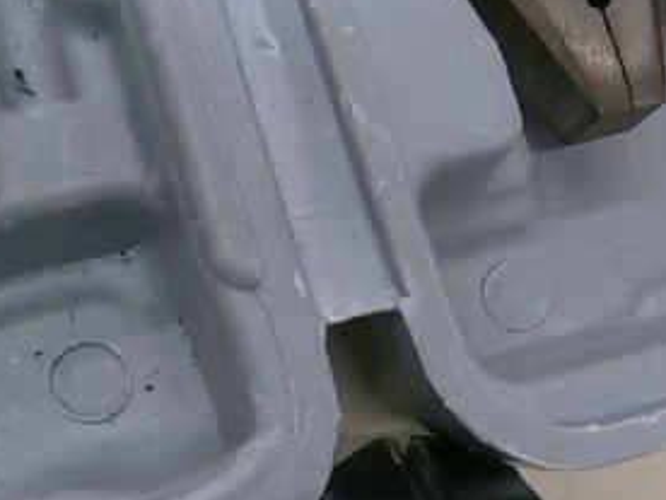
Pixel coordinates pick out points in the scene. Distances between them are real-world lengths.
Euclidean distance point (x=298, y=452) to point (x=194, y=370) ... 2cm
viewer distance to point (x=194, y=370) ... 9cm
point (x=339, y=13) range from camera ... 9cm
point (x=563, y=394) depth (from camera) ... 9cm
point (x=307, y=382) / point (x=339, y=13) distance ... 3cm
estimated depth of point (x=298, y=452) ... 7cm
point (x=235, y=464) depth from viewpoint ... 7cm
